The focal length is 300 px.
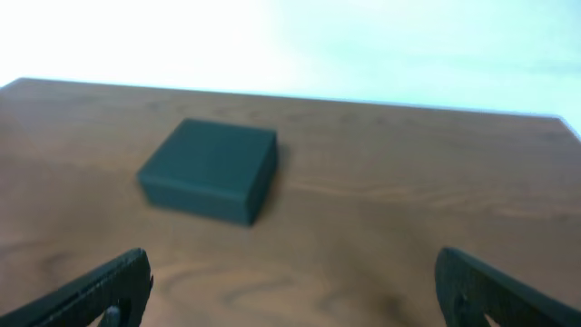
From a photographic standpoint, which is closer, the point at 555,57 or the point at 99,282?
the point at 99,282

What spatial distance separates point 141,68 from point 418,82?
800 millimetres

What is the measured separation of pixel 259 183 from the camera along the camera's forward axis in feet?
1.686

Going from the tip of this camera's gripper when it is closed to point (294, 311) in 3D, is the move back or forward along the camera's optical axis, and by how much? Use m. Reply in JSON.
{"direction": "forward", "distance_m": 0.315}

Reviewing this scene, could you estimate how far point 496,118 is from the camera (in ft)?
2.433

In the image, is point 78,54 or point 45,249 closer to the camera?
point 45,249

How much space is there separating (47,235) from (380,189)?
60.8 cm

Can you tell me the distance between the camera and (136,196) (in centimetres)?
57.1

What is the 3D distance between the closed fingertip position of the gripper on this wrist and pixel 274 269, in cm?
38.6

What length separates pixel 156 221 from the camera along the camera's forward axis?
0.526m

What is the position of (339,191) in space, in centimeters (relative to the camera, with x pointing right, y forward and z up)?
(9.9, 57.3, -5.6)

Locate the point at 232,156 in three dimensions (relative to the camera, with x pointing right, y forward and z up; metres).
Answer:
(-0.099, 0.530, 0.010)

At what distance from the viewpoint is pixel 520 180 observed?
0.585 m

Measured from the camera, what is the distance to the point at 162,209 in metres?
0.546

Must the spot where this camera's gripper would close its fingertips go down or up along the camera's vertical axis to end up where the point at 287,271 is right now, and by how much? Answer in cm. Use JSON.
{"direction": "down", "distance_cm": 13.3}

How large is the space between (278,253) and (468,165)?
17.52 inches

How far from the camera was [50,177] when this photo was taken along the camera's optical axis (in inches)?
24.11

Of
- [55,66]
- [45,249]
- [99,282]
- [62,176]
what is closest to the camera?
[99,282]

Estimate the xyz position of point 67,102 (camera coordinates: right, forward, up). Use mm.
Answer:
(-632, 837, 172)

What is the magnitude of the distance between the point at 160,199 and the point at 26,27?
81.7 cm

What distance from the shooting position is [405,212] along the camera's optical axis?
1.747 feet

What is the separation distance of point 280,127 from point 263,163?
8.66 inches

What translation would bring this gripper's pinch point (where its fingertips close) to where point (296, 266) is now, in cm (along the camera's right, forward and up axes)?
(1.4, 36.4, -12.8)

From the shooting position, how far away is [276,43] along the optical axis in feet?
2.511

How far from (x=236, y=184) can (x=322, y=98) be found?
0.451m

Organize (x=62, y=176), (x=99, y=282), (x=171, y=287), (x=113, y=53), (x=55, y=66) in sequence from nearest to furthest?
(x=99, y=282)
(x=171, y=287)
(x=62, y=176)
(x=113, y=53)
(x=55, y=66)

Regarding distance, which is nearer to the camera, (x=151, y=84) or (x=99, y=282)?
(x=99, y=282)
